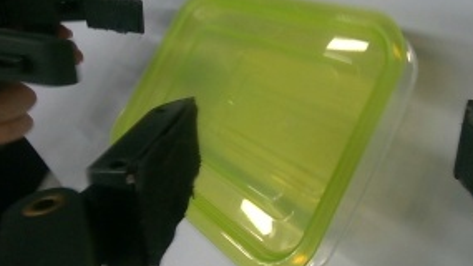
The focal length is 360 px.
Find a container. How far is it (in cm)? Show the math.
Position in the image: (273, 122)
Endpoints: (200, 232), (329, 4)
Apparent size = sqrt((329 - 200)**2 + (232 - 4)**2) = 262 px
Actual size ~ 15.7 cm
Distance from the camera = focal length * actual size / apparent size = 360 * 15.7 / 262 = 21.6 cm
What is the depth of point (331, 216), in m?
0.17
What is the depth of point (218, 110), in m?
0.24
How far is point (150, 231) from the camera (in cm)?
7.1
